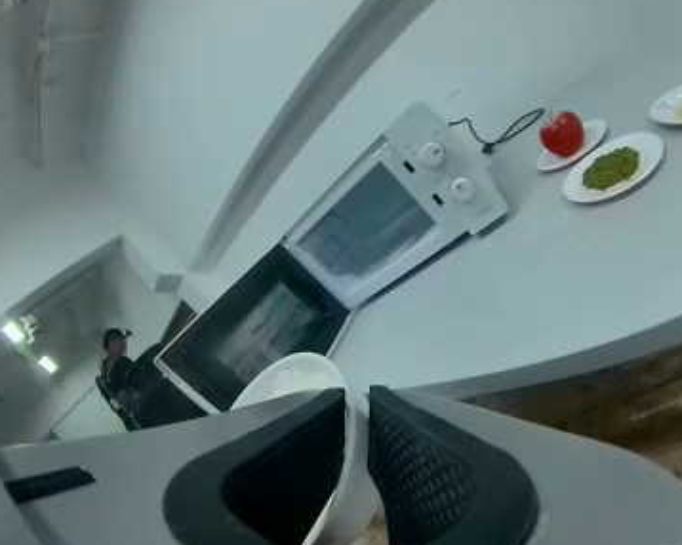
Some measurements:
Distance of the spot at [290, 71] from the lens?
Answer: Somewhere near 1.090 metres.
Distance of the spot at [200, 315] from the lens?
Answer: Somewhere near 0.464 metres.
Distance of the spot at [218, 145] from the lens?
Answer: Somewhere near 1.476 metres.
